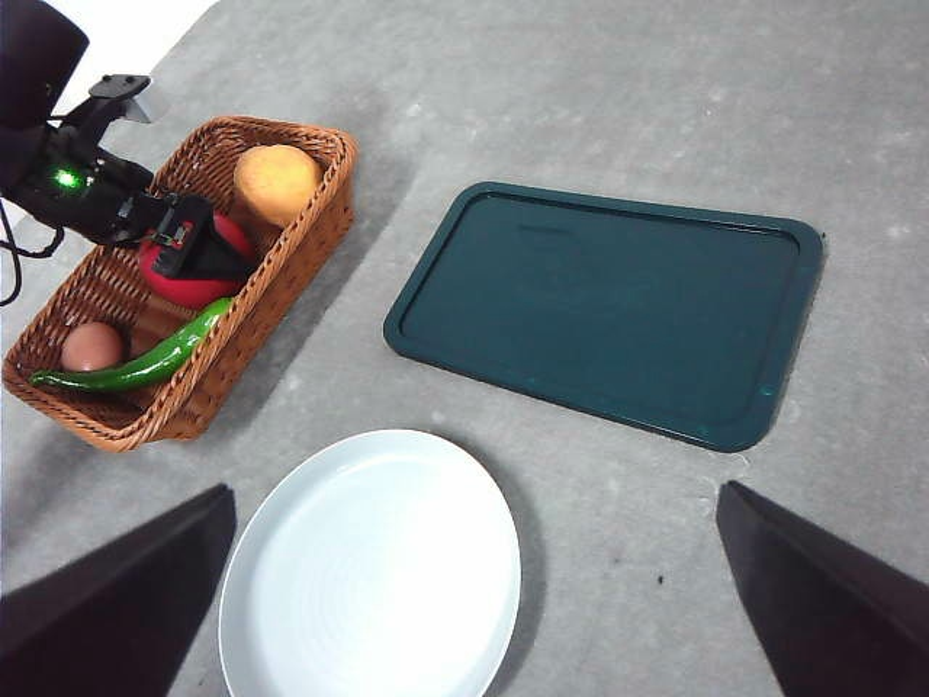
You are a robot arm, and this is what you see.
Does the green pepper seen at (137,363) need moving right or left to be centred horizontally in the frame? right
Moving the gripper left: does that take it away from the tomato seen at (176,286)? no
